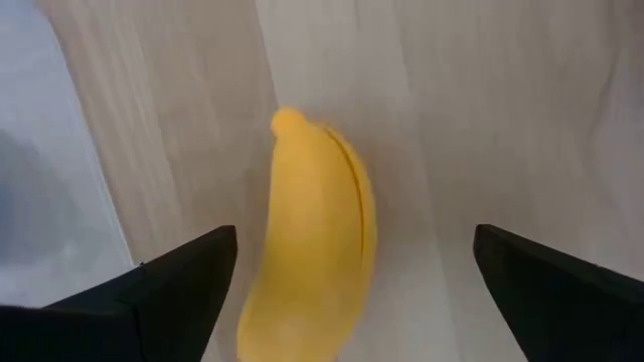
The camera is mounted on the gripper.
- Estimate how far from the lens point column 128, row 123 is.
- Approximately 12.8 cm
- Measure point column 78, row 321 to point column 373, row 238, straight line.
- Approximately 7.4 cm
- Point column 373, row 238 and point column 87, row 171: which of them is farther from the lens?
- Point column 87, row 171
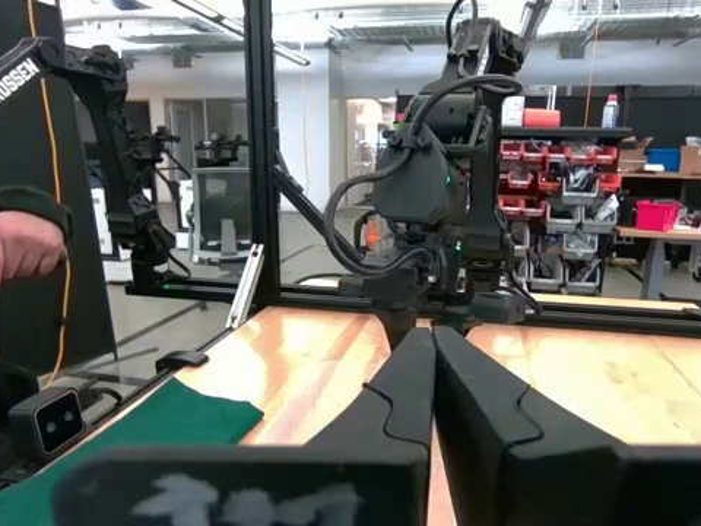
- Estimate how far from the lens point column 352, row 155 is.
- Approximately 502.5 cm
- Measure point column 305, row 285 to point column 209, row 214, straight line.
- Approximately 279.9 cm
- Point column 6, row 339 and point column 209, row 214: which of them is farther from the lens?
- Point column 209, row 214
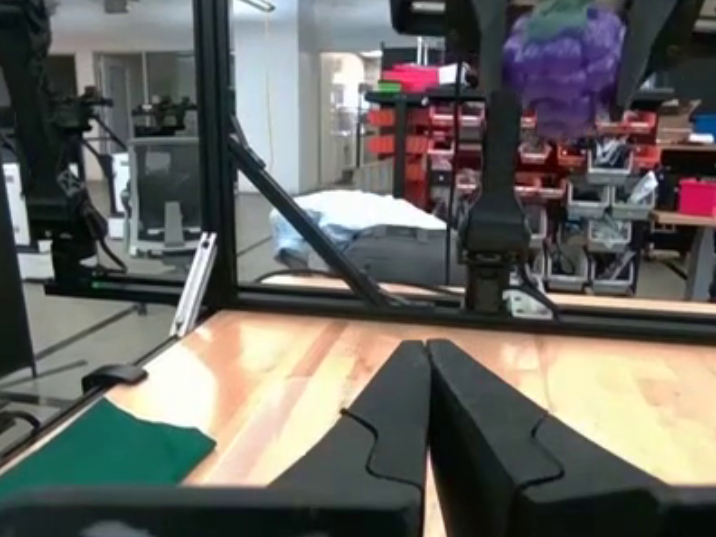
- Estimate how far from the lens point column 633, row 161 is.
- Approximately 223.6 cm
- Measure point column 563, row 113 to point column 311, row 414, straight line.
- Approximately 36.7 cm
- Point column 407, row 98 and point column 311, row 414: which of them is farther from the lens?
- Point column 407, row 98
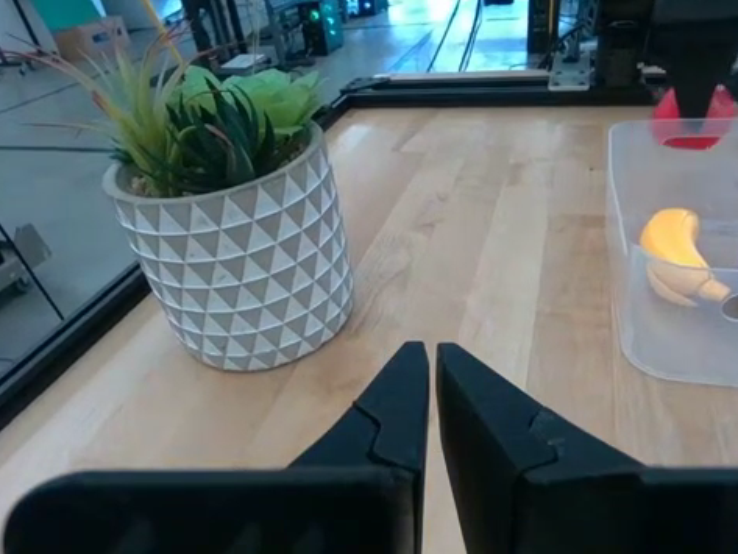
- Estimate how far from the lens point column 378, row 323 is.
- Approximately 35.7 cm
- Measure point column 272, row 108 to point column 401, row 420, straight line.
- Approximately 24.6 cm
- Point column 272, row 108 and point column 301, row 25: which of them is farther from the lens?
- Point column 301, row 25
